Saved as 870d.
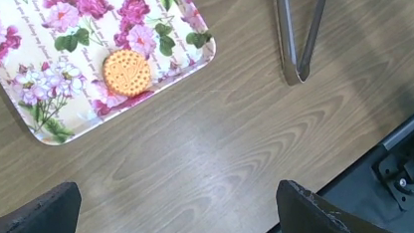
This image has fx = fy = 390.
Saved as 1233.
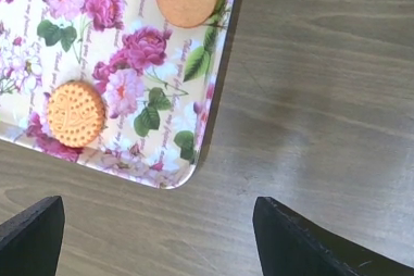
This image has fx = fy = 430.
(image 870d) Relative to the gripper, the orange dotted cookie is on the left.
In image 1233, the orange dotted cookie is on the left.
